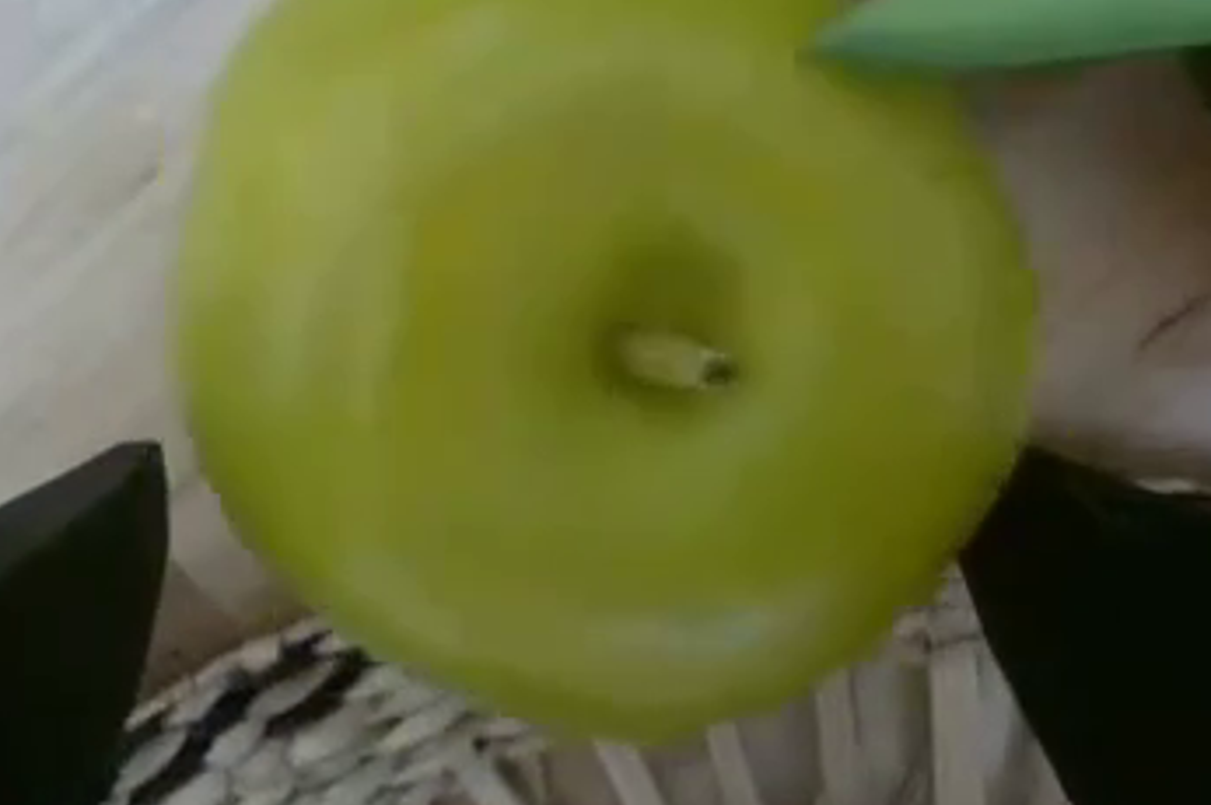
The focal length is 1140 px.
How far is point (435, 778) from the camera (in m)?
0.153
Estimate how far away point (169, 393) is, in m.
0.148
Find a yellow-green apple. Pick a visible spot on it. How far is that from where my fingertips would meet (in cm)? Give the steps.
Where the fingertips would meet: at (560, 493), depth ≈ 11.0 cm
Yellow-green apple: at (600, 355), depth ≈ 8.1 cm
Forward = object depth − fingertip depth = 8.1 − 11.0 = -2.9 cm
Right of the fingertips ≈ 0.0 cm
Down from the fingertips ≈ -1.5 cm
Total distance = √(forward² + right² + down²) = √((-2.9)² + 0.0² + (-1.5)²) = 3.3 cm
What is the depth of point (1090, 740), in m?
0.087
